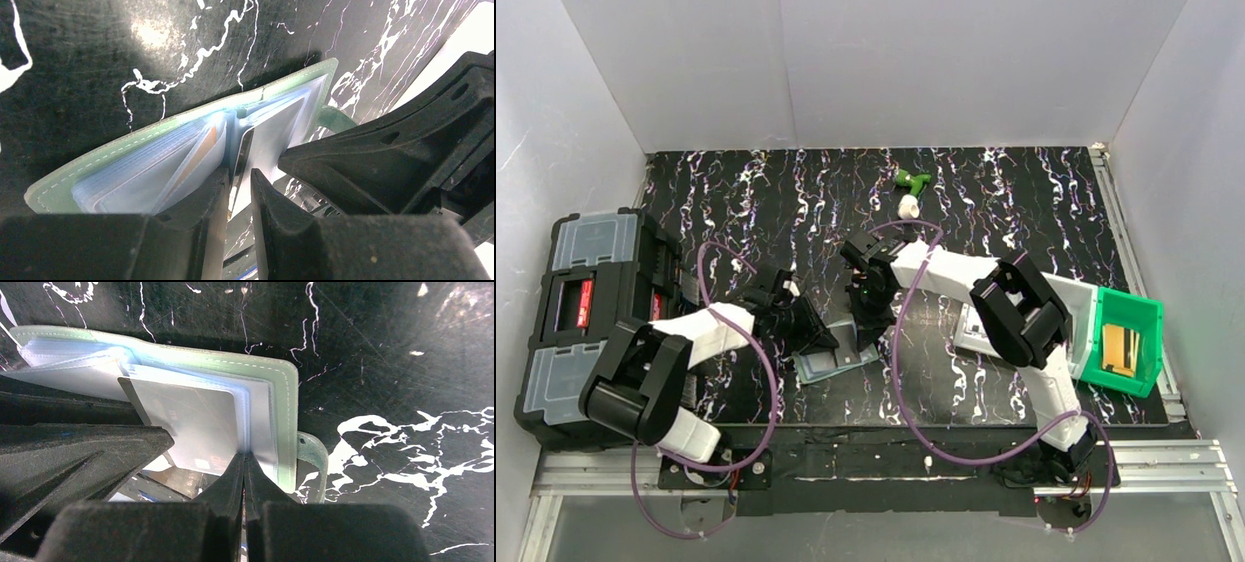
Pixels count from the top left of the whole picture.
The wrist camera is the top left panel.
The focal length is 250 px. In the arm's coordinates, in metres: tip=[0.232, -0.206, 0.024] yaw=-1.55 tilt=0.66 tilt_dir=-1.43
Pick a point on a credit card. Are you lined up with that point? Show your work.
Credit card: pixel (240, 154)
Going straight down, the gripper lands at: (238, 172)
Offset right in the picture ≈ -0.002 m
Offset up in the picture ≈ 0.021 m
Picture right, in the arm's axes = (cos(yaw), sin(yaw)) = (cos(-1.55), sin(-1.55)) = (0.021, -1.000)
Picture up, in the arm's axes = (-sin(yaw), cos(yaw)) = (1.000, 0.021)
Move = offset right × picture right + offset up × picture up = -0.002 × (0.021, -1.000) + 0.021 × (1.000, 0.021) = (0.021, 0.002) m
Goal = tip + move = (0.232, -0.206) + (0.021, 0.002) = (0.253, -0.204) m
Length of the move = √(0.021² + 0.002²) = 0.021 m
Lined up (within 0.02 m)? 0.021 ≥ 0.02, so no
